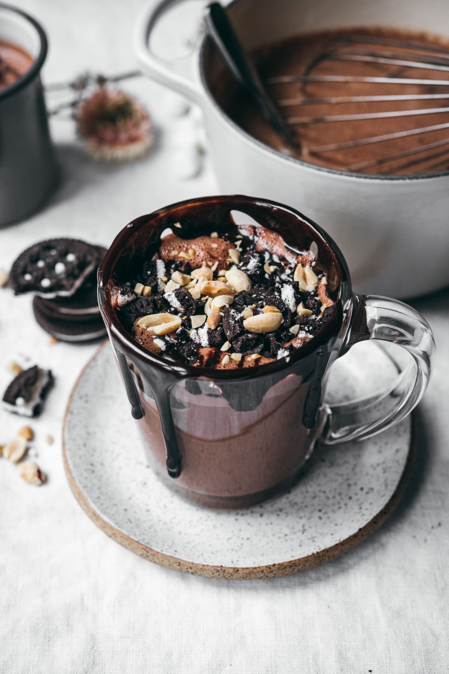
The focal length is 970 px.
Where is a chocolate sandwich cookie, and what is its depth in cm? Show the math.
Position in the image: (54, 267)
Opposite edges: (10, 279), (99, 255)
Span in the image = sqrt((99 - 10)**2 + (279 - 255)**2) = 92 px
Physical span ~ 4.4 cm
Depth = focal length * physical span / span in the image = 970 * 4.4 / 92 = 46.4 cm
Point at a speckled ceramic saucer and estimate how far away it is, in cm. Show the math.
Position in the image: (247, 532)
Opposite edges: (67, 473), (400, 495)
Span in the image = sqrt((400 - 67)**2 + (495 - 473)**2) = 334 px
Physical span ~ 14.1 cm
Depth = focal length * physical span / span in the image = 970 * 14.1 / 334 = 40.9 cm
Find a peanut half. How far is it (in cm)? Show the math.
Position in the image: (160, 323)
Opposite edges: (137, 323), (180, 323)
Span in the image = 180 - 137 = 43 px
Physical span ~ 1.6 cm
Depth = focal length * physical span / span in the image = 970 * 1.6 / 43 = 36.1 cm
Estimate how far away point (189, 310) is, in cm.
36.7
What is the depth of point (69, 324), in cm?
47.4
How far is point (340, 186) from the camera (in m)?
0.404
